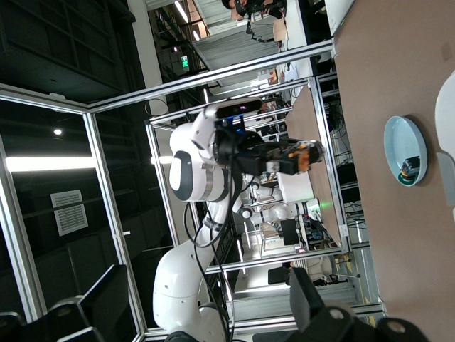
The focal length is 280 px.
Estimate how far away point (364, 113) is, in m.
0.949
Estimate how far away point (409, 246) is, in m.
0.804
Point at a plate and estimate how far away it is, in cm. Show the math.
Pixel: (403, 138)
Edges: (397, 116), (414, 184)
Span in pixels = sqrt((414 - 397)**2 + (184 - 116)**2) = 70 px
Real span ~ 17.9 cm
Depth = focal length * real span / span in pixels = 280 * 17.9 / 70 = 71.6 cm
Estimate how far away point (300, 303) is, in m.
0.125
